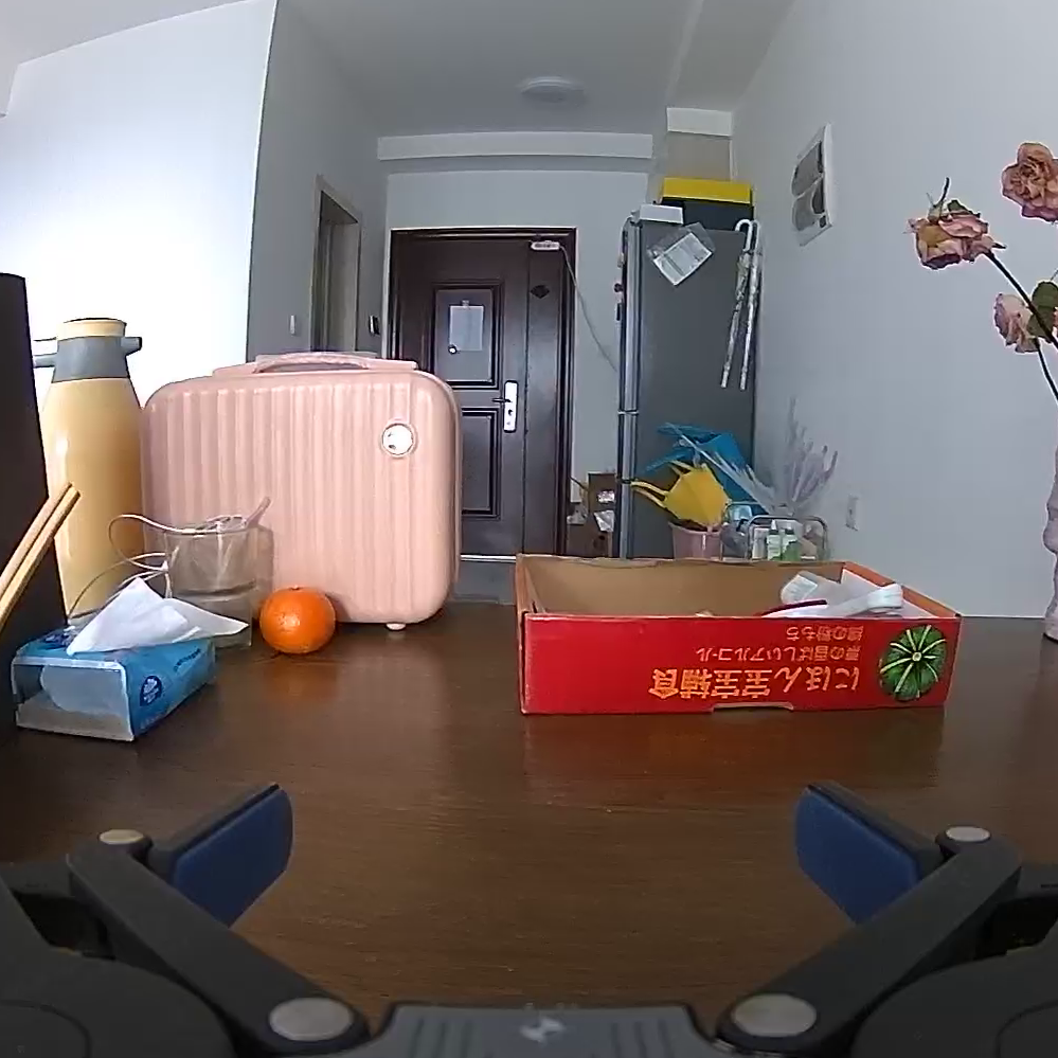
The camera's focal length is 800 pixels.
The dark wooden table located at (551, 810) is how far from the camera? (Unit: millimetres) ~406 millimetres
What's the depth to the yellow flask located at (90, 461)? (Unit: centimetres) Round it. ~69 centimetres
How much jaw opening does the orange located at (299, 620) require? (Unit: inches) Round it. ~3 inches
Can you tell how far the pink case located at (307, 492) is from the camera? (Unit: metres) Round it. ~0.69 metres
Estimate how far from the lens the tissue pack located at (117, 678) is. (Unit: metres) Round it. ~0.44 metres
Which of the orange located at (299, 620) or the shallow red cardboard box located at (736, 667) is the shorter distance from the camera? The shallow red cardboard box
